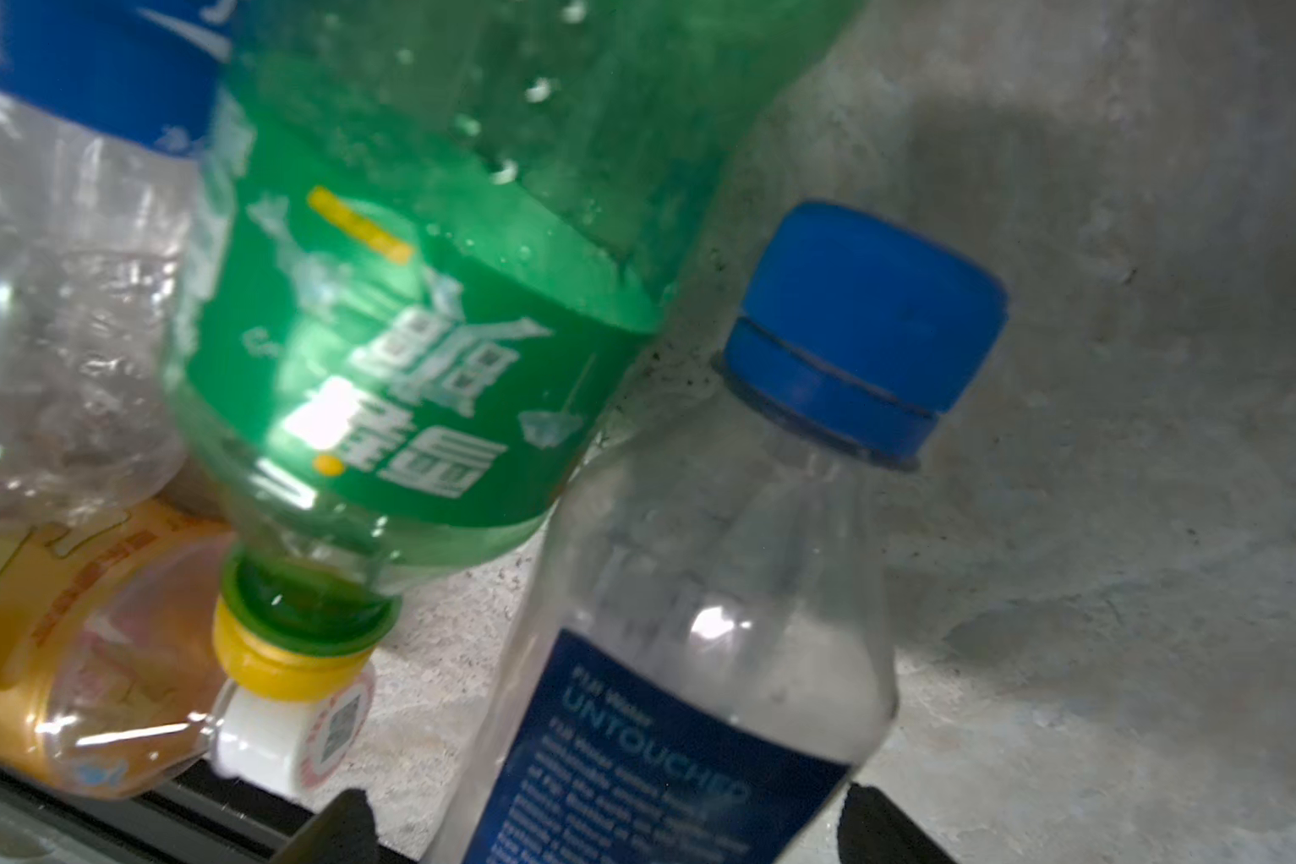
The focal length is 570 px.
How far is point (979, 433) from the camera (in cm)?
10.3
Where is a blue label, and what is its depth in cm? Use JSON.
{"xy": [647, 807], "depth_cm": 7.6}
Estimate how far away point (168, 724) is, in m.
0.122
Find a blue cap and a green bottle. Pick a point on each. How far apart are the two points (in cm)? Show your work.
Blue cap: at (872, 318), depth: about 6.4 cm
Green bottle: at (467, 155), depth: about 5.4 cm
Offset in the image plane: about 4.5 cm
Depth offset = 6.4 - 5.4 = 1.0 cm
Straight-line distance = sqrt(offset in the image plane^2 + depth offset^2) = sqrt(4.5^2 + 1.0^2) = 4.6 cm
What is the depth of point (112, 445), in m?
0.104
